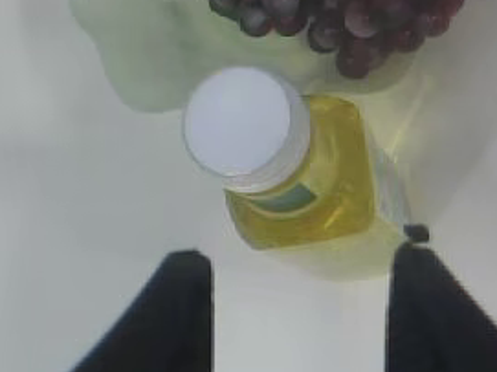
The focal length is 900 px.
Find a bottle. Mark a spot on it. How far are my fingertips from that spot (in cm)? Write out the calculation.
Where the fingertips would meet: at (302, 342), depth ~ 12.0 cm
Bottle: at (310, 187), depth ~ 32.9 cm
Forward = object depth - fingertip depth = 32.9 - 12.0 = 20.9 cm
Right of the fingertips ~ 0.8 cm
Down from the fingertips ~ 0.6 cm
Distance = sqrt(forward**2 + right**2 + down**2) = sqrt(20.9**2 + 0.8**2 + 0.6**2) = 20.9 cm
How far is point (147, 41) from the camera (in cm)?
51.6
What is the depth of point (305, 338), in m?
0.47
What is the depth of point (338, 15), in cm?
45.0
